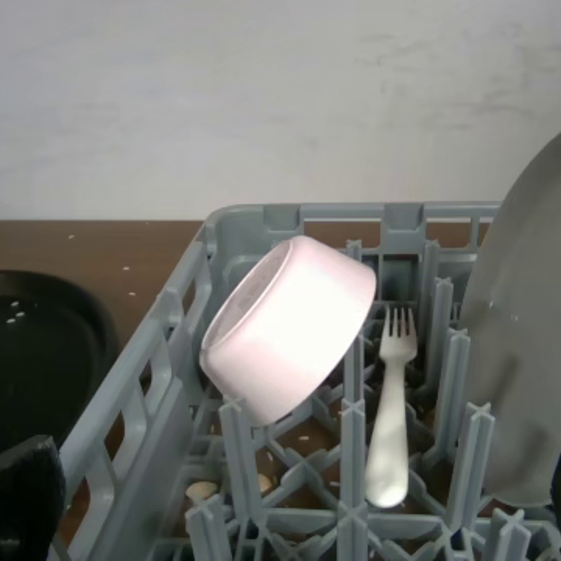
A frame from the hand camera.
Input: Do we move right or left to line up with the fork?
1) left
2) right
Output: 2) right
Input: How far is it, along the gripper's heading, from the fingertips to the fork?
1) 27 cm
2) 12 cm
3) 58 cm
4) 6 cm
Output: 2) 12 cm
